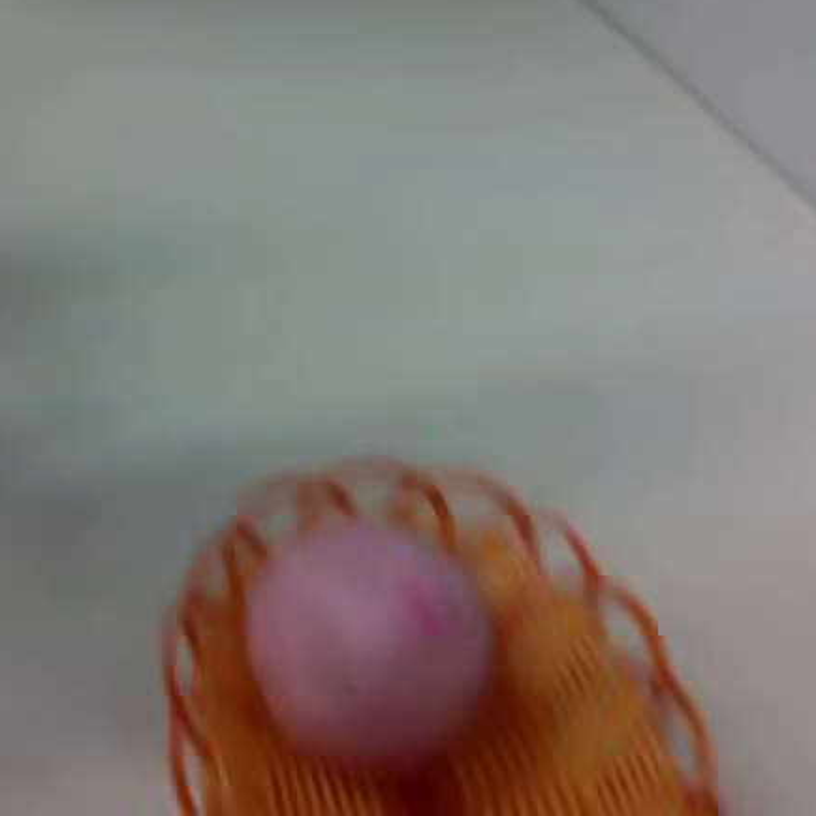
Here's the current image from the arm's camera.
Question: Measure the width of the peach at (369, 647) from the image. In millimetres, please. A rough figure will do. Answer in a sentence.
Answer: The real-world width of the peach at (369, 647) is close to 61 mm.

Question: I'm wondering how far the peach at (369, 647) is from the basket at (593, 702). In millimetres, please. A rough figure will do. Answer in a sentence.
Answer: Going straight from the basket at (593, 702) to the peach at (369, 647) covers 67 mm.

